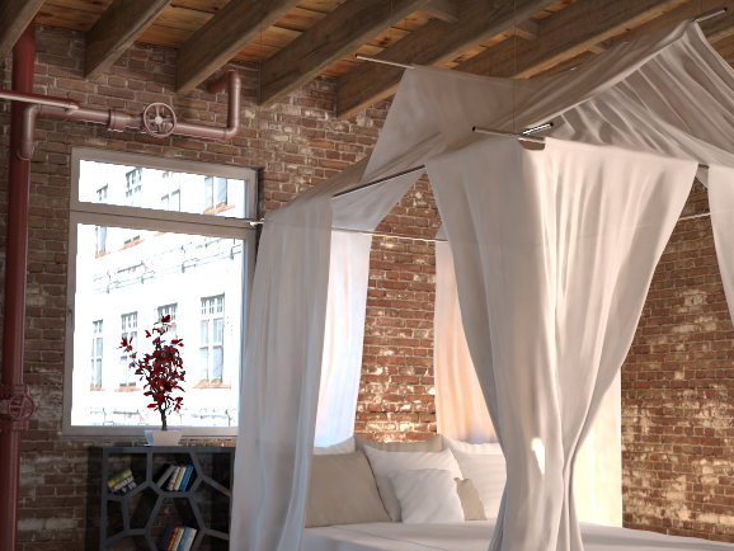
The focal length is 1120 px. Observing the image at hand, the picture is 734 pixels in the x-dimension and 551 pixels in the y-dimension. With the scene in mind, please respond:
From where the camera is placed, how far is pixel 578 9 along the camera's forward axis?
21.6 ft

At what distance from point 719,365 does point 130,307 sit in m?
4.03

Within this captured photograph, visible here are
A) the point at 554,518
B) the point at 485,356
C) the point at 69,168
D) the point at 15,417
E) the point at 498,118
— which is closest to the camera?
the point at 554,518

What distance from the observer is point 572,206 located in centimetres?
421

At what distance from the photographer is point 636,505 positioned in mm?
8320

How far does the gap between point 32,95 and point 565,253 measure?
11.1 ft

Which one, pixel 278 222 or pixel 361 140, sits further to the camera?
pixel 361 140

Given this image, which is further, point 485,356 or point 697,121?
point 697,121

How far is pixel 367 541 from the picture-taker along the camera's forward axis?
16.6ft

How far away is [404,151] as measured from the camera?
5546mm

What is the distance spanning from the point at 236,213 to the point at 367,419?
1673 mm

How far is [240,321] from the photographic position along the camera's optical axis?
7.40m

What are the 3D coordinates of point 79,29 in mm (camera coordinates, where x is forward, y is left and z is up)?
(6905, 1761, 1493)

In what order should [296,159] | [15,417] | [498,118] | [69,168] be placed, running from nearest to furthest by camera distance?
[498,118]
[15,417]
[69,168]
[296,159]

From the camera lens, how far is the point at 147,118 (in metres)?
6.63

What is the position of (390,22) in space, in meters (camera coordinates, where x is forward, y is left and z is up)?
(6.16, -0.12, 1.36)

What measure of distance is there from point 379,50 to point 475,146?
3147 millimetres

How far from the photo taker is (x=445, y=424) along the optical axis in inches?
257

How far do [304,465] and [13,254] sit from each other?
7.44 ft

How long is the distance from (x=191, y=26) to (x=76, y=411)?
8.03 feet

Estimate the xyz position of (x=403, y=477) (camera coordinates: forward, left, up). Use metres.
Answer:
(5.89, -0.20, -1.07)

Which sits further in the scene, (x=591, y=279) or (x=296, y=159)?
(x=296, y=159)

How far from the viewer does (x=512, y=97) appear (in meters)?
5.03
